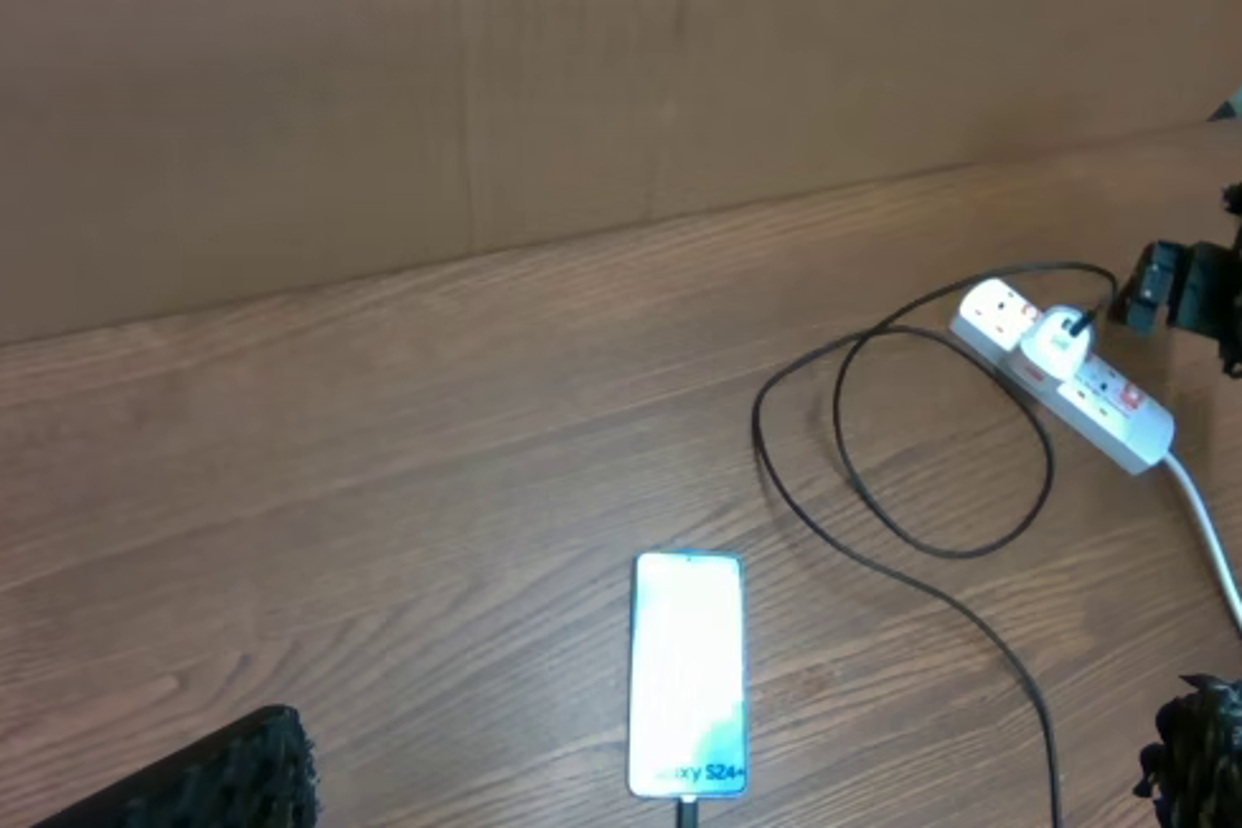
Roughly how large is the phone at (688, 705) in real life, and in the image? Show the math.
Physical size ≈ 15.8 cm
Endpoints: (688, 552), (688, 796)
Size in pixels = 796 - 552 = 244 px
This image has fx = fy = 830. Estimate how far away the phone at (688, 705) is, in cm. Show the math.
Depth = focal length * physical size / size in pixels = 830 * 15.8 / 244 = 53.7 cm
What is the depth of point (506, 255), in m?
0.66
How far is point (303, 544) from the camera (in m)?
0.54
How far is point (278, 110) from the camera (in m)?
0.48
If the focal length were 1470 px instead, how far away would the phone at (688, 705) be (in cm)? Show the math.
Depth = focal length * physical size / size in pixels = 1470 * 15.8 / 244 = 95.2 cm
